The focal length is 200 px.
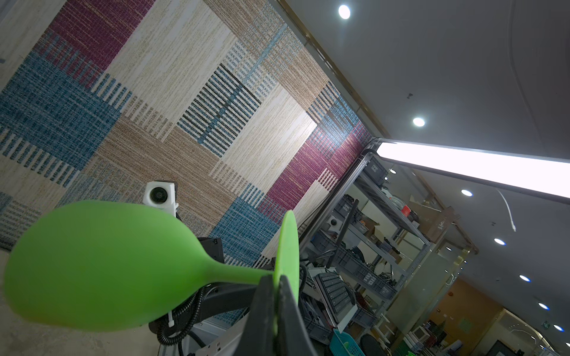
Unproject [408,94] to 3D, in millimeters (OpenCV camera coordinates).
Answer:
(1424, -767, 2102)

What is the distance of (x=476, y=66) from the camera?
4.730ft

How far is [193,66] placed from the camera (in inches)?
22.45

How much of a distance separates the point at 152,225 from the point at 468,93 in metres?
2.369

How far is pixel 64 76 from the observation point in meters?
0.501

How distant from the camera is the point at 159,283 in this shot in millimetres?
119

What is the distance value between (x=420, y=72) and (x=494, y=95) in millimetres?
540

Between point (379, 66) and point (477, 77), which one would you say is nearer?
point (477, 77)

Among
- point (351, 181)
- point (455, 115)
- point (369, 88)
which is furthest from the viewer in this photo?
point (369, 88)

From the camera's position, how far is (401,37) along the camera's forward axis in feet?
5.405

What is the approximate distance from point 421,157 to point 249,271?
0.676 metres

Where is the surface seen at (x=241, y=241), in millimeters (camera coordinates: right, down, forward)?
(-119, 241, 745)

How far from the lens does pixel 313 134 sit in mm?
728

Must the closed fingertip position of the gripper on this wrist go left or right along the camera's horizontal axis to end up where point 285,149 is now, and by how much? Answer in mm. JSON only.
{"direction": "right", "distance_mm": 42}

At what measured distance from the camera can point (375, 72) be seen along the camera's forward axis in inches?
85.24

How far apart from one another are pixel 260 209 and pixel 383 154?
48.8 centimetres

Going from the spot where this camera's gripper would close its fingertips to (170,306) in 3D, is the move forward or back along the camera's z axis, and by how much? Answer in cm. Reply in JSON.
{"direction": "forward", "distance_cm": 3.0}

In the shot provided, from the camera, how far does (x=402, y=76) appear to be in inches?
77.56

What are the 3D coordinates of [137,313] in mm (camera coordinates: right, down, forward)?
(-78, 76, 115)

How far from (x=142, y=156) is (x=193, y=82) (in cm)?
25.2

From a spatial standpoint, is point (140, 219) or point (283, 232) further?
point (140, 219)

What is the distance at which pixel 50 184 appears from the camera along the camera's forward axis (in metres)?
0.544

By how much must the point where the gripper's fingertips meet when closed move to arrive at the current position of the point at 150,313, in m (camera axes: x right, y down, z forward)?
(-0.072, 0.028, 0.025)

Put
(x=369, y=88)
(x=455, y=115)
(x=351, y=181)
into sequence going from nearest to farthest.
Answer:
(x=351, y=181), (x=455, y=115), (x=369, y=88)

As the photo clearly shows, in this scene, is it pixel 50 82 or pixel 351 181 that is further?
pixel 351 181

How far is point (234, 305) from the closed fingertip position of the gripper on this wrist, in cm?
36.1

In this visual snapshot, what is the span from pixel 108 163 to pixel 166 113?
211mm
